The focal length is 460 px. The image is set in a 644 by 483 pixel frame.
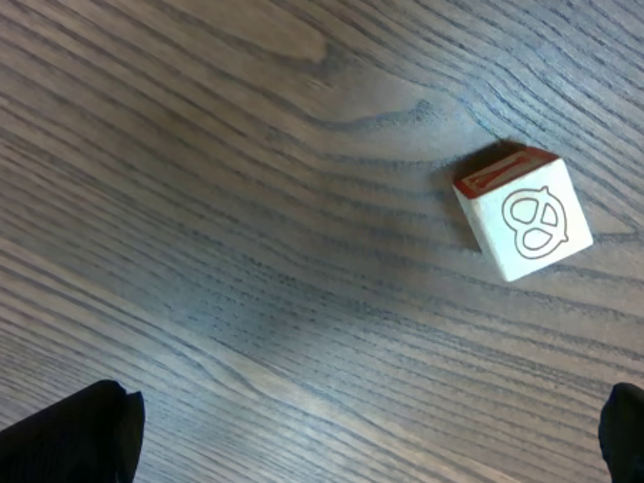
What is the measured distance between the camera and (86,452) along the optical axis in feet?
0.29

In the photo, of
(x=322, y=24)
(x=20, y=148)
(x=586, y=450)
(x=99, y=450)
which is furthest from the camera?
(x=586, y=450)

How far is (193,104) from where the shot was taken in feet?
0.54

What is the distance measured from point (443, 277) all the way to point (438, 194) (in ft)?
0.11

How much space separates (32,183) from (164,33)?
75 mm

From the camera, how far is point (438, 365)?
0.616 feet

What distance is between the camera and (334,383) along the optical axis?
0.19 metres

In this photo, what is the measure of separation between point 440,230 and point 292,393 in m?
0.09

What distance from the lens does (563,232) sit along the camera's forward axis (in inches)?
5.38

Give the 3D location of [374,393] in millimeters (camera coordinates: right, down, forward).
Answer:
(22, 65, 194)

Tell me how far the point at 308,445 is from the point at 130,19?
18.0 centimetres

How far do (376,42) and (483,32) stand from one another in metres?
0.04

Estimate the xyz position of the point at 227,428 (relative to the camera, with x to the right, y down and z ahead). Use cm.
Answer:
(-4.1, 8.2, 20.4)

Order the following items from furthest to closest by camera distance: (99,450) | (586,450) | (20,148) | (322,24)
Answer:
1. (586,450)
2. (20,148)
3. (322,24)
4. (99,450)

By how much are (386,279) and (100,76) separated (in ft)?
0.41

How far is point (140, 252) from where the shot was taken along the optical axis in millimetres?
182

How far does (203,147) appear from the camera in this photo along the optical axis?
168 millimetres

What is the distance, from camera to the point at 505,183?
0.441ft

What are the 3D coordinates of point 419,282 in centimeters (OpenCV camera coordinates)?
(3.8, 1.6, 17.7)

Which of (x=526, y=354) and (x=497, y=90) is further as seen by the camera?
(x=526, y=354)

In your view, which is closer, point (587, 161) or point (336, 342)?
point (587, 161)

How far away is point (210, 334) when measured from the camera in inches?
7.51
